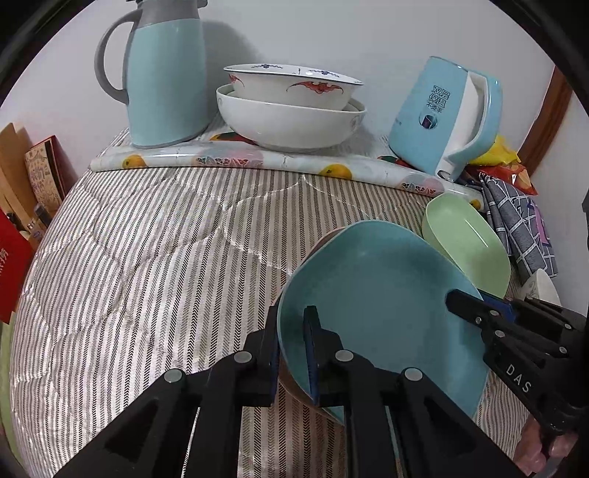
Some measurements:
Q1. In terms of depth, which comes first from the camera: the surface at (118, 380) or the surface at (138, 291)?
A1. the surface at (118, 380)

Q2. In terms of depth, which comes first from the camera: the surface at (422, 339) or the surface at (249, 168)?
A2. the surface at (422, 339)

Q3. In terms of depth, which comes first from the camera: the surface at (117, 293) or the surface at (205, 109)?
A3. the surface at (117, 293)

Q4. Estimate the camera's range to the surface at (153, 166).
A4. about 8.7 inches

